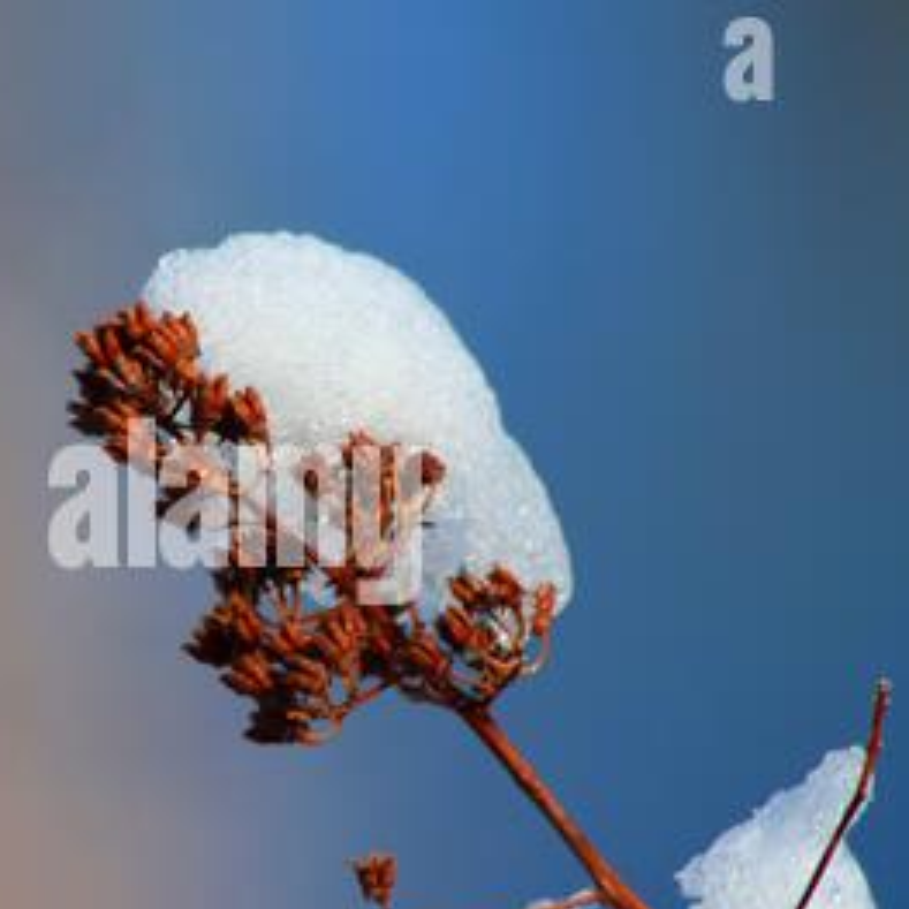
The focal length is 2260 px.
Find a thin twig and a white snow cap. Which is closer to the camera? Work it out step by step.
Thin twig: at (616, 879), depth ≈ 15.7 cm
White snow cap: at (371, 385), depth ≈ 17.8 cm
Depths: 15.7 < 17.8
Closer: thin twig
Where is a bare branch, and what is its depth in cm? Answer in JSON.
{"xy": [834, 838], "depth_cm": 15.8}
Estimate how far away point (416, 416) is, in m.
0.178
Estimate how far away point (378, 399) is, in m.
0.178
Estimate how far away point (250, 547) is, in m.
0.167
